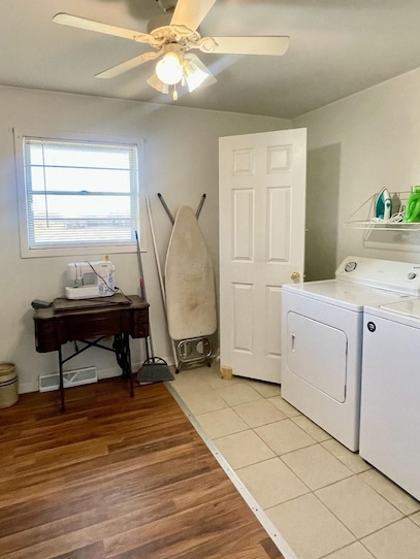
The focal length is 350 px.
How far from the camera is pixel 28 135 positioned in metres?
2.60

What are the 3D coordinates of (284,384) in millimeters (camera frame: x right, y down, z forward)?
(564, 790, 2726)

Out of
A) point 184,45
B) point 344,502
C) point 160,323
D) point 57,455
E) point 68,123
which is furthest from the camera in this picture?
point 160,323

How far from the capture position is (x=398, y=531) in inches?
64.8

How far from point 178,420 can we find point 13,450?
1.05m

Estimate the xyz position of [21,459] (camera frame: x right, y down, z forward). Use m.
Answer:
(-1.14, 1.07, 2.12)

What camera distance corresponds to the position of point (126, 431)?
2.38 meters

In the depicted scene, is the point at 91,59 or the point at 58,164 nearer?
the point at 91,59

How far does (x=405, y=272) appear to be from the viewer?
2.28 meters

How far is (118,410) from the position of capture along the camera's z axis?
2.63m

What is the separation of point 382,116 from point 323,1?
1.30 metres

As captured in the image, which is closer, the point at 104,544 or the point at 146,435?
the point at 104,544

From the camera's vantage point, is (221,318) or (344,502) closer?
(344,502)

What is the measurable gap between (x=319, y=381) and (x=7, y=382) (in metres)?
2.28

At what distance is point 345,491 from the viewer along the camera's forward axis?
6.13 feet

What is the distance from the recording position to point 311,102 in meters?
3.03

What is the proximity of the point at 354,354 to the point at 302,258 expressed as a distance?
3.02 feet

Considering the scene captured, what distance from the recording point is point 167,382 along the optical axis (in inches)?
121

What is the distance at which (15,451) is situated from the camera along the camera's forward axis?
219 centimetres

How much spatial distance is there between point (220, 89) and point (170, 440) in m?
2.58

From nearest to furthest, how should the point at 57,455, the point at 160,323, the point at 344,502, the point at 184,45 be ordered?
the point at 184,45 < the point at 344,502 < the point at 57,455 < the point at 160,323

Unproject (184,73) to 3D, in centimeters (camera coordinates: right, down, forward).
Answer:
(-13, -101, 162)

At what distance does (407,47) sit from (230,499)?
2.71m
